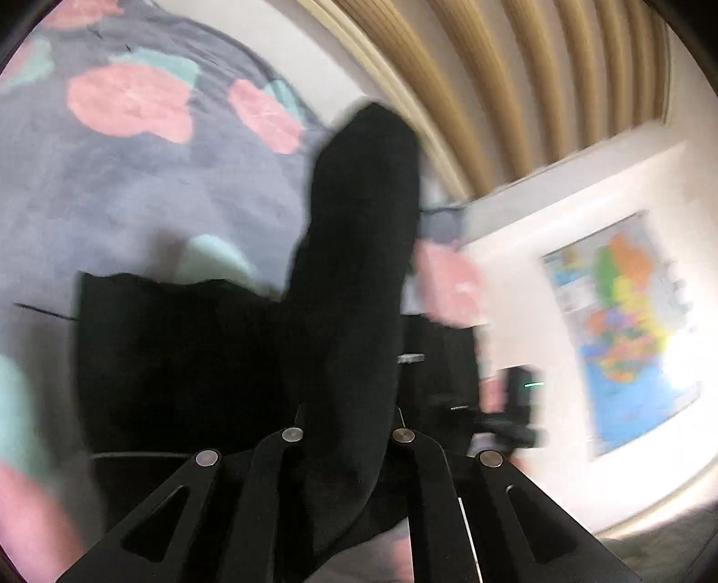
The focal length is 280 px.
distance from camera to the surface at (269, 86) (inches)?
18.7 in.
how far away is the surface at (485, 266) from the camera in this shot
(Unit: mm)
It's roughly 1120 mm from the lens.
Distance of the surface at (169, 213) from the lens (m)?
It's about 0.242 m away.
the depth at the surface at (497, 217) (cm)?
Around 97.9 cm.
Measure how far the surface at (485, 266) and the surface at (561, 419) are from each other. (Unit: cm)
70.9 cm
